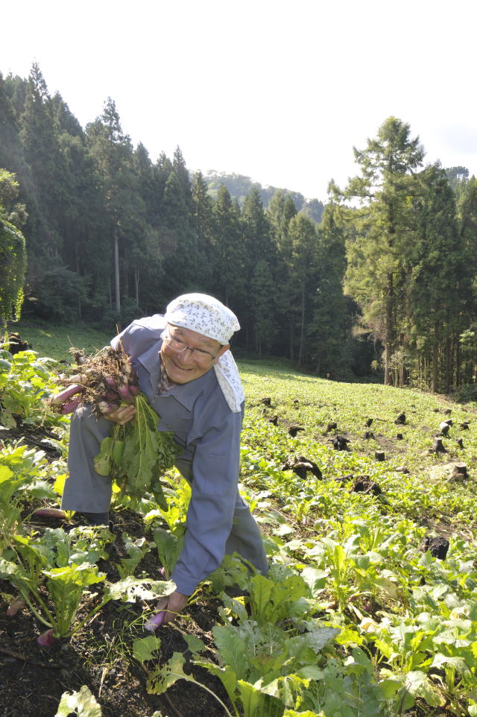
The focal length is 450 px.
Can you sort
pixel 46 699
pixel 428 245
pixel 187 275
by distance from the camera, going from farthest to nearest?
pixel 187 275 > pixel 428 245 > pixel 46 699

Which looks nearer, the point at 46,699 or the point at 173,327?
the point at 46,699

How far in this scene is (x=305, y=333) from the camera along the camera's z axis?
37.4 meters

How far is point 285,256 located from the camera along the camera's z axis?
126 ft

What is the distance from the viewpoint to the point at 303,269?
37000 mm

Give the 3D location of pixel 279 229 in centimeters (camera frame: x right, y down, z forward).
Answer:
(382, -1216, 4247)

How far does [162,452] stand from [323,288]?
35276 mm

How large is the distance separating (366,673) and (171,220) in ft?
120

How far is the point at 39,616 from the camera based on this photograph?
5.59ft

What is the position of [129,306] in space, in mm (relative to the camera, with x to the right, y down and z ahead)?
(-7776, -3689, 32156)

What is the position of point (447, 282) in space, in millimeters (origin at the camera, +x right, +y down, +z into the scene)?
(10128, -3665, 21875)

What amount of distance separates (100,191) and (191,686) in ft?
109

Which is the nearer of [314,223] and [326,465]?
[326,465]

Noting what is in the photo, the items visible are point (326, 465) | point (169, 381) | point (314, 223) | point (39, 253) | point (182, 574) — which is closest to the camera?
point (182, 574)

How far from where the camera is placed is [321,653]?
6.82 ft

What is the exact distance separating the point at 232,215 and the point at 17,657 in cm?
3899

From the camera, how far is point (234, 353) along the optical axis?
37188 millimetres

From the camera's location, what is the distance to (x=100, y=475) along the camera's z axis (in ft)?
7.73

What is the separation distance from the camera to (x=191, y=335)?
2.14 metres

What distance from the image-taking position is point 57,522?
2.45m

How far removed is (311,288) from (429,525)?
34.1m

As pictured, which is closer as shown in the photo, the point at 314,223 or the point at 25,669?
the point at 25,669

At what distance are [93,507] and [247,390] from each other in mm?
10984
